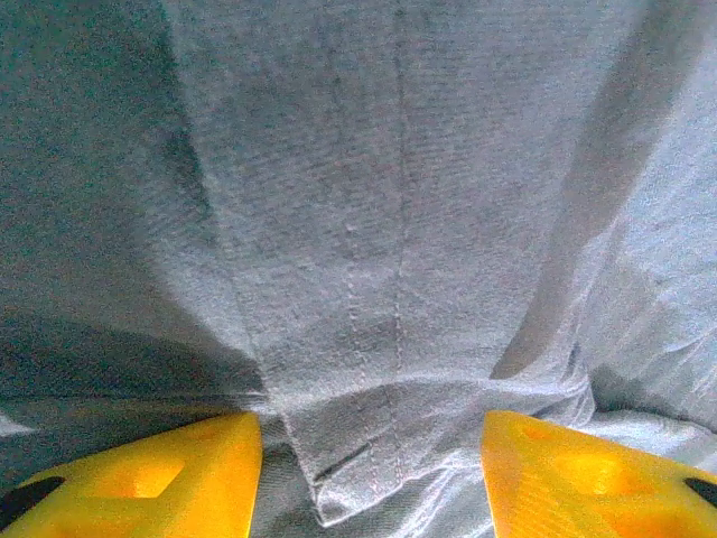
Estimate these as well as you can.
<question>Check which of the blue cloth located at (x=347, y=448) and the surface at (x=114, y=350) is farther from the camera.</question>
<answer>the blue cloth located at (x=347, y=448)</answer>
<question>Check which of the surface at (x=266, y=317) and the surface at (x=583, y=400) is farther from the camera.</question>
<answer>the surface at (x=583, y=400)</answer>
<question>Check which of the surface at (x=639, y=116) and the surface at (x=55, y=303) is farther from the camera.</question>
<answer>the surface at (x=639, y=116)</answer>
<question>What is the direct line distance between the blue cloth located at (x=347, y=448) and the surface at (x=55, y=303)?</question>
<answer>0.068 m</answer>
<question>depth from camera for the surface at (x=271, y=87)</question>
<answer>0.060 m</answer>
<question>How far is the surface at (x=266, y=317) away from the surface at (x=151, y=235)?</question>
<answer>0.023 m</answer>
